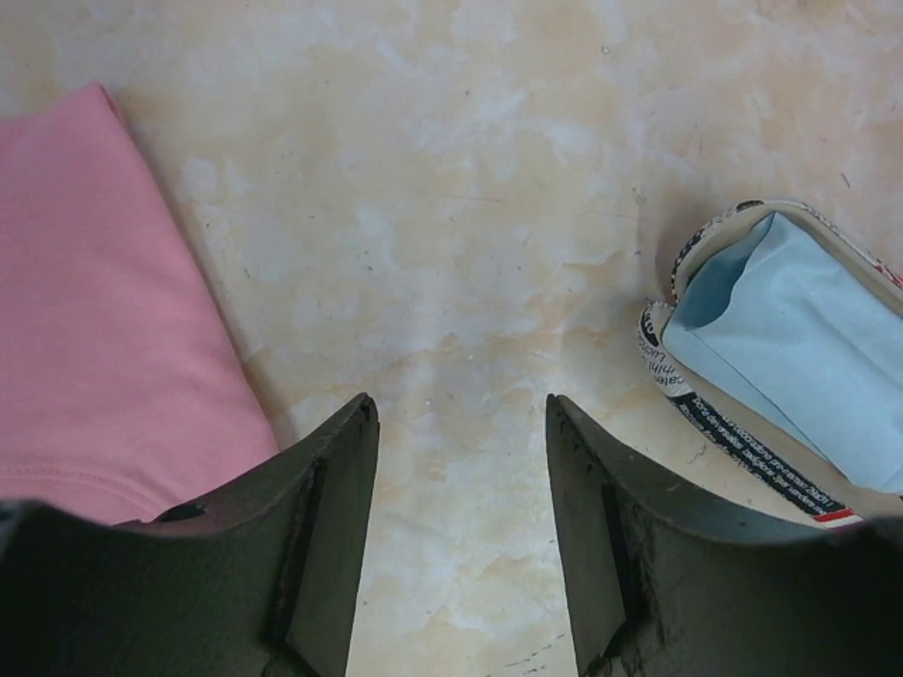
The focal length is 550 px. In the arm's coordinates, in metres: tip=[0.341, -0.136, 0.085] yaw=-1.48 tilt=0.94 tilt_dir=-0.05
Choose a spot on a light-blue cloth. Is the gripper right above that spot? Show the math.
Light-blue cloth: at (772, 320)
Where the gripper would land: (430, 398)
Error right in the picture ≈ 0.137 m
Error up in the picture ≈ 0.031 m
Picture right, in the arm's axes = (cos(yaw), sin(yaw)) = (cos(-1.48), sin(-1.48)) = (0.091, -0.996)
Picture up, in the arm's axes = (-sin(yaw), cos(yaw)) = (0.996, 0.091)
Move = error right × picture right + error up × picture up = 0.137 × (0.091, -0.996) + 0.031 × (0.996, 0.091) = (0.043, -0.134) m
New position = tip + move = (0.341, -0.136) + (0.043, -0.134) = (0.384, -0.270) m
Length of the move = √(0.043² + (-0.134)²) = 0.141 m
Lined up (within 0.02 m)? 0.141 ≥ 0.02, so no
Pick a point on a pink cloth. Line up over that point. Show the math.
Pink cloth: at (130, 409)
Where the gripper would land: (430, 398)
Error right in the picture ≈ -0.103 m
Error up in the picture ≈ -0.003 m
Picture right, in the arm's axes = (cos(yaw), sin(yaw)) = (cos(-1.48), sin(-1.48)) = (0.091, -0.996)
Picture up, in the arm's axes = (-sin(yaw), cos(yaw)) = (0.996, 0.091)
Move = error right × picture right + error up × picture up = -0.103 × (0.091, -0.996) + (-0.003) × (0.996, 0.091) = (-0.012, 0.102) m
New position = tip + move = (0.341, -0.136) + (-0.012, 0.102) = (0.329, -0.034) m
Length of the move = √((-0.012)² + 0.102²) = 0.103 m
Lined up to begin with (within 0.02 m)? 0.103 ≥ 0.02, so no
